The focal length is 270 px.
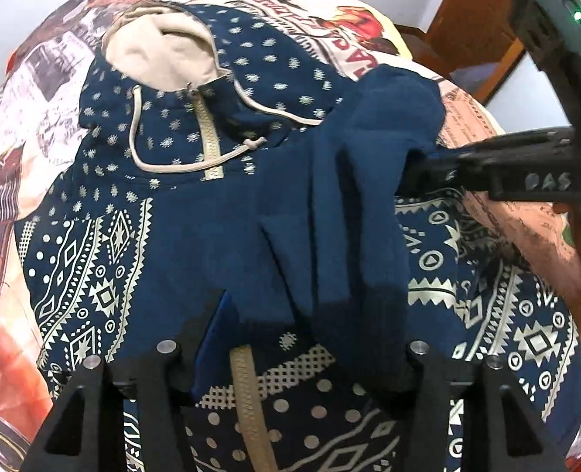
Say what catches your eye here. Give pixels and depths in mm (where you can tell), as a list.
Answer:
- navy hoodie [126,225]: 213 mm
- printed bedsheet [1,216]

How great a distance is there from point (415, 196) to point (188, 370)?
0.154 metres

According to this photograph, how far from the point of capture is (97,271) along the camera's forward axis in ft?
0.663

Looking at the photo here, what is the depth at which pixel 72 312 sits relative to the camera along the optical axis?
0.176 m

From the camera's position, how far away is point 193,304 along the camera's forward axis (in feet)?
0.570

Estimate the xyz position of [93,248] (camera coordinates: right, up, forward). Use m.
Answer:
(-0.191, -0.014, 0.208)

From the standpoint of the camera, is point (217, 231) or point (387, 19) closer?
point (217, 231)

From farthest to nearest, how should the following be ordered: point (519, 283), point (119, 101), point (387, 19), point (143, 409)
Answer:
1. point (387, 19)
2. point (119, 101)
3. point (519, 283)
4. point (143, 409)

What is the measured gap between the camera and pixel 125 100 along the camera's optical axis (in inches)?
8.03

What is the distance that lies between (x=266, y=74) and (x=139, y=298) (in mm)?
226

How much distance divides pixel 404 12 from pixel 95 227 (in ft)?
7.699

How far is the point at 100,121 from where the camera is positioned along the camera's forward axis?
0.197m

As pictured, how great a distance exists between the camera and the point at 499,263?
16.3 cm

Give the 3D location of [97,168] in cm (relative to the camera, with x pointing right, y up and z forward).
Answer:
(-18.8, 6.4, 20.5)

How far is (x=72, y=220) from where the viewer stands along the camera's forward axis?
0.680 ft

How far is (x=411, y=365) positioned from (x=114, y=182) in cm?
27.1

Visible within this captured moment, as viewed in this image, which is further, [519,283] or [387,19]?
[387,19]

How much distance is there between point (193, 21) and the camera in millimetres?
203
